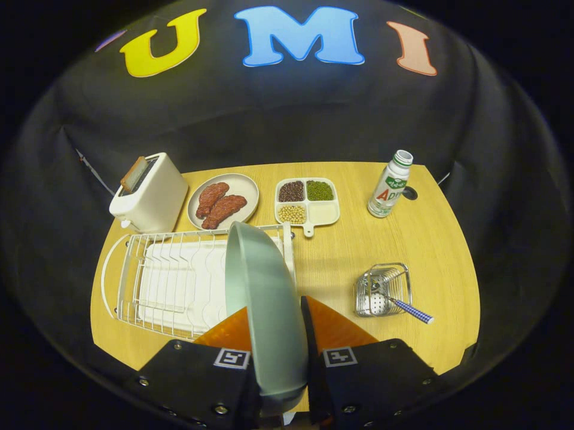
distance the white toaster near 152,194 to the light wooden table near 439,250: 71 cm
range to the white toaster near 152,194: 38 cm
camera depth of point 127,193: 34 cm
closest to lens, point 299,247 or the green label near 390,184: the green label near 390,184
extra depth of point 350,135 over point 125,197: 28 cm
nearer item, point 130,242 vs point 433,226: point 130,242
